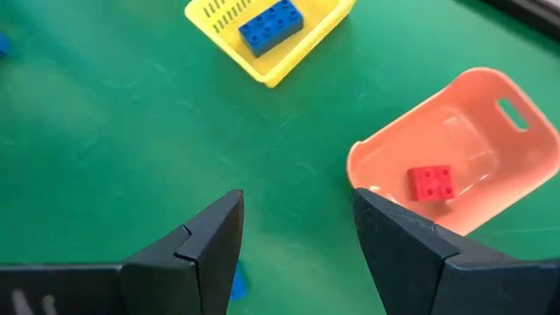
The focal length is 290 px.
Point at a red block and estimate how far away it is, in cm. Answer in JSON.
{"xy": [430, 178], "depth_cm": 26.3}
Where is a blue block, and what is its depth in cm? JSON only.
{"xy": [278, 22], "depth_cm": 29.8}
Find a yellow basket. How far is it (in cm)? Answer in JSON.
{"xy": [219, 16], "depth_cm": 30.2}
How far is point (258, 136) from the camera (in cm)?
30.6
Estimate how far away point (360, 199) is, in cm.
9.9
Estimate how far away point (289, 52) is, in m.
0.31
